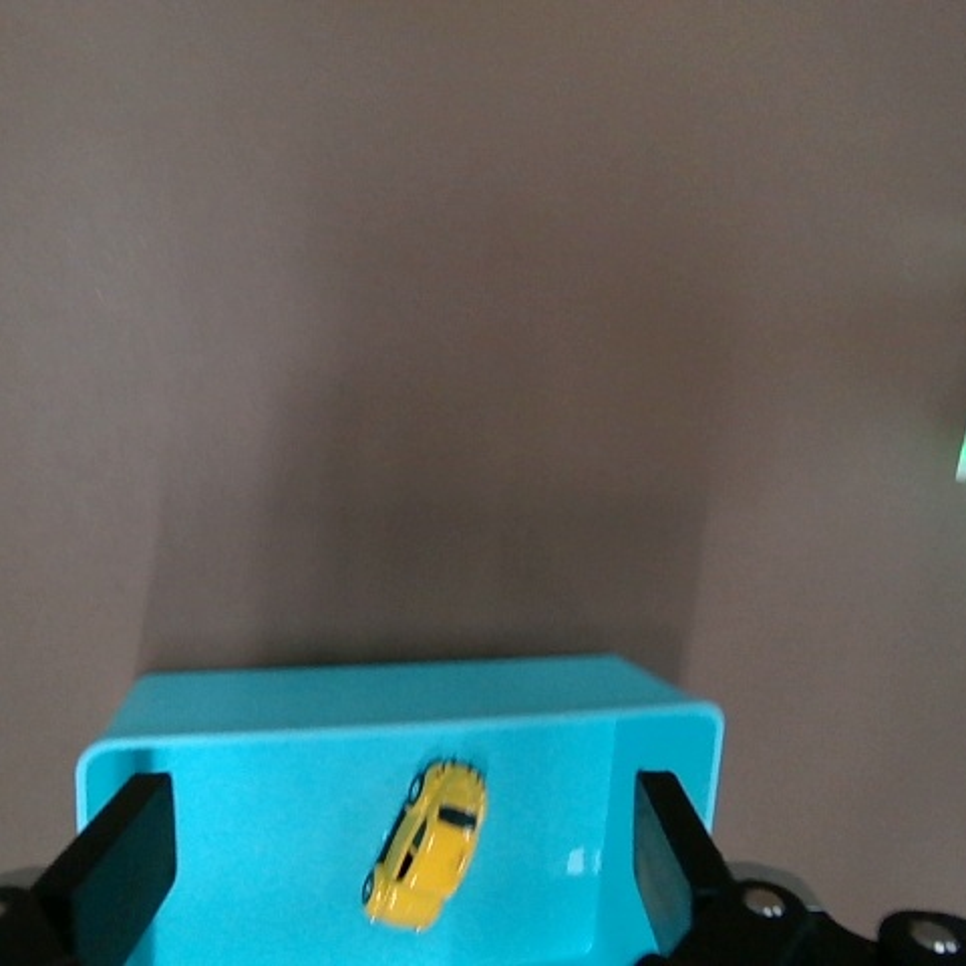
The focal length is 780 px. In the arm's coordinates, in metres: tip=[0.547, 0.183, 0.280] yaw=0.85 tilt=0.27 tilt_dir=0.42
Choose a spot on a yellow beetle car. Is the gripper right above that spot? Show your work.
Yellow beetle car: at (429, 850)
Going straight down, the gripper lands at: (311, 506)
Error right in the image ≈ 0.053 m
Error up in the image ≈ -0.195 m
Image right, in the arm's axes = (cos(yaw), sin(yaw)) = (cos(0.85), sin(0.85)) = (0.660, 0.751)
Image up, in the arm's axes = (-sin(yaw), cos(yaw)) = (-0.751, 0.660)
Move = error right * image right + error up * image up = 0.053 * (0.660, 0.751) + (-0.195) * (-0.751, 0.660) = (0.181, -0.089) m
Goal = tip + move = (0.547, 0.183) + (0.181, -0.089) = (0.728, 0.094) m
Distance to move = sqrt(0.181^2 + (-0.089)^2) = 0.202 m
Lined up (within 0.02 m)? 0.202 >= 0.02, so no
